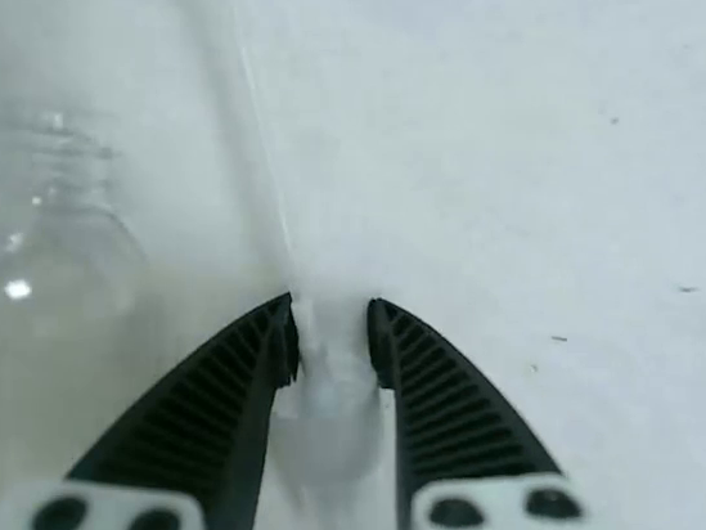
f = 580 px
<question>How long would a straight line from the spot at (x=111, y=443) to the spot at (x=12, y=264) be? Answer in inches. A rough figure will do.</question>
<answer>3 inches</answer>
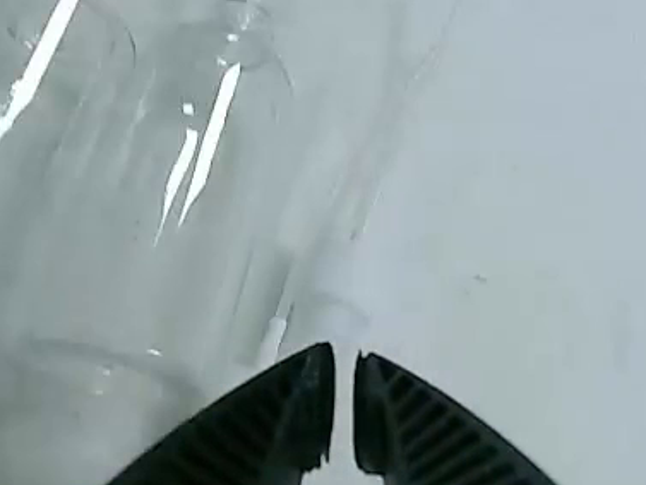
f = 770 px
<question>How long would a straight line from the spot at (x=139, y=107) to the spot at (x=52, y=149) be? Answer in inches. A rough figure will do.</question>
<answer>1 inch</answer>
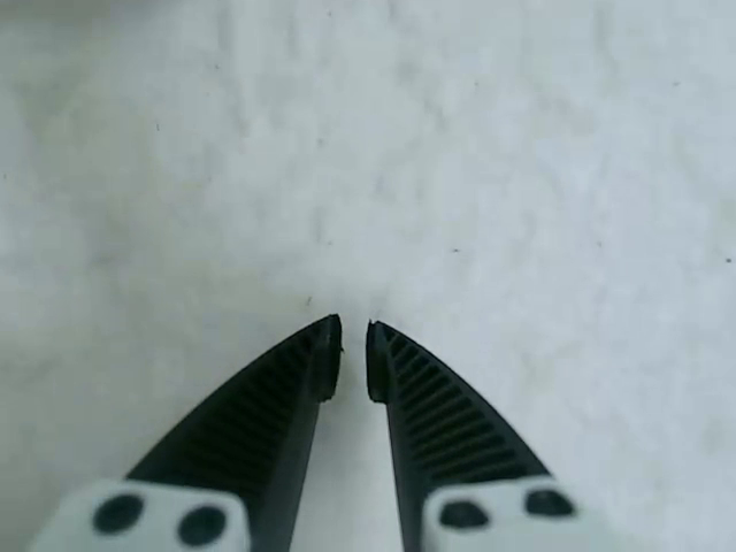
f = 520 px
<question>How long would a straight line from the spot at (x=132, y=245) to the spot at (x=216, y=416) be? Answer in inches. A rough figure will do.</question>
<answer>3 inches</answer>
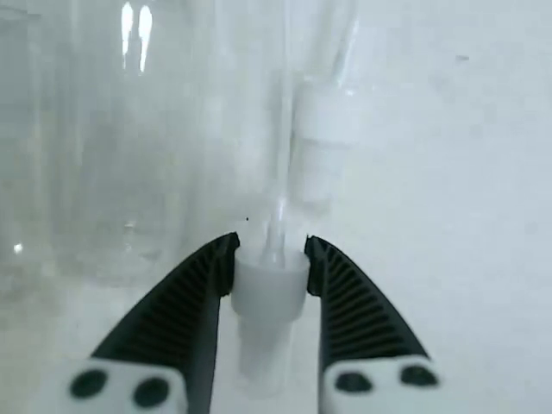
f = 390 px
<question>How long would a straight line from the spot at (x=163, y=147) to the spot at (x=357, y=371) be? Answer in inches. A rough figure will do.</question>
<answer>4 inches</answer>
